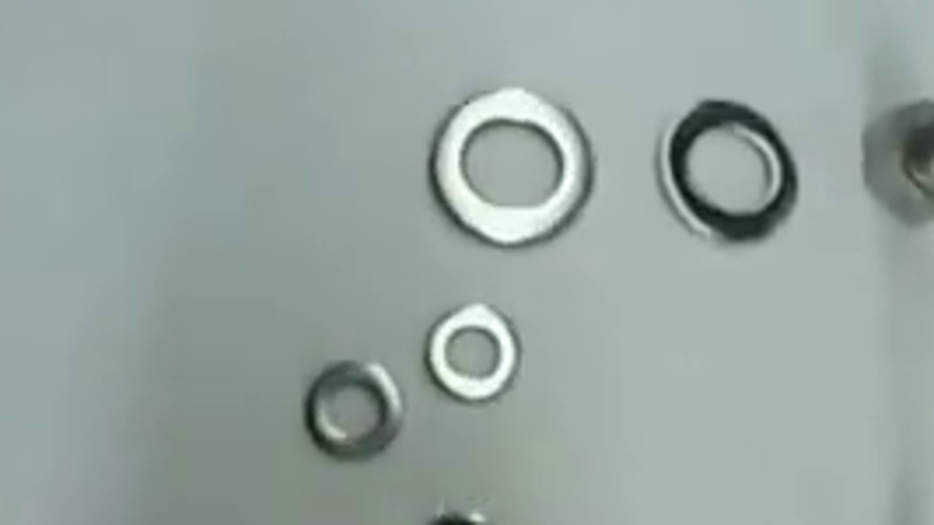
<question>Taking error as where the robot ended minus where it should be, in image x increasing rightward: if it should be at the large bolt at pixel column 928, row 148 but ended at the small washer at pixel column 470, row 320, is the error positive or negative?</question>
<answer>Negative.</answer>
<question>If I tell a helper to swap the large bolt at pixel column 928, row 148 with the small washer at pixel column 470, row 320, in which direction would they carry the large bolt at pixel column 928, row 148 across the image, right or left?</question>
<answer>Left.</answer>
